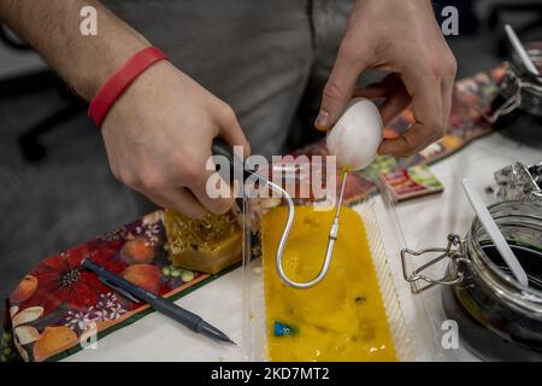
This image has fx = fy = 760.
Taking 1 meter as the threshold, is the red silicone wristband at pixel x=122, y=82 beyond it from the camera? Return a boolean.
false
